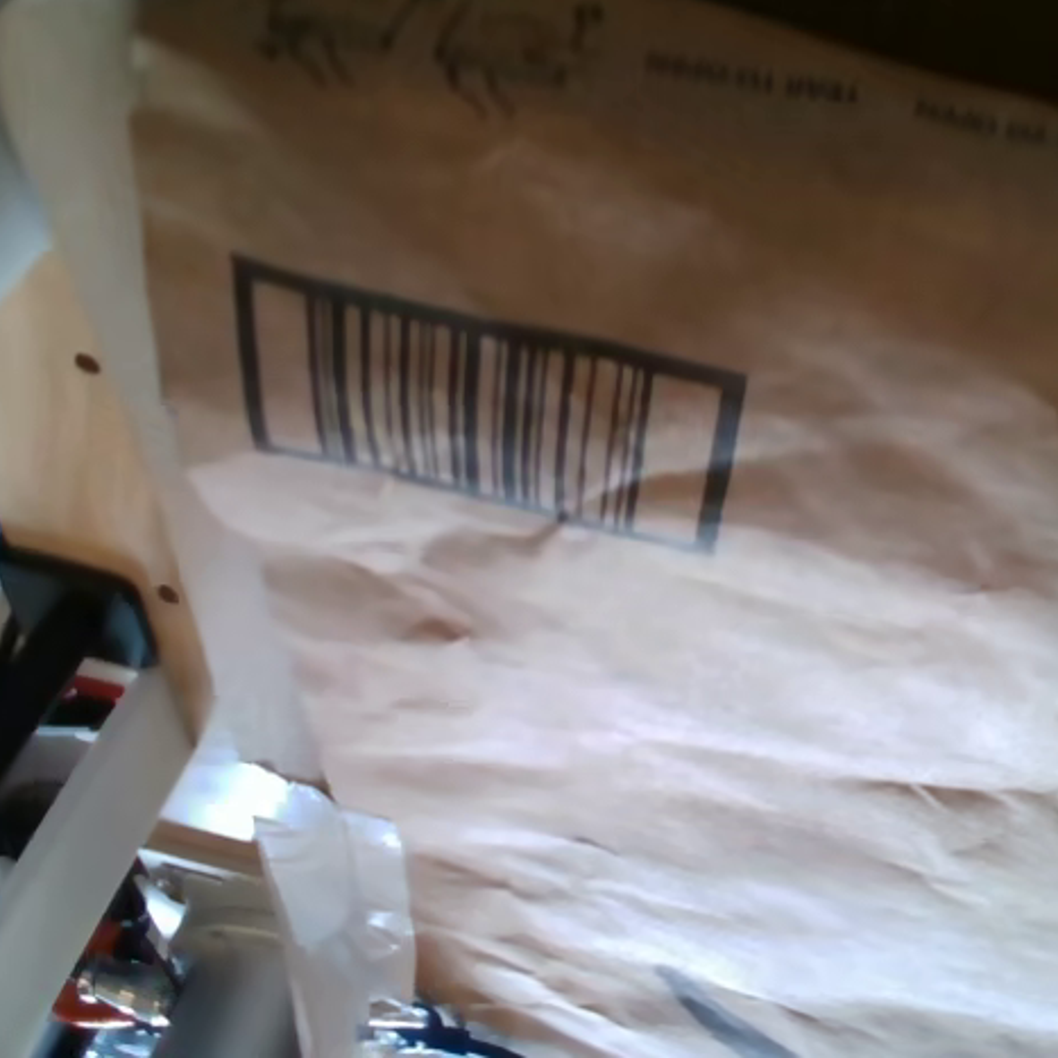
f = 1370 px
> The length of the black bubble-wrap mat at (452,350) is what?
This photo doesn't show any black bubble-wrap mat.
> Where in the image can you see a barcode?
(485,402)
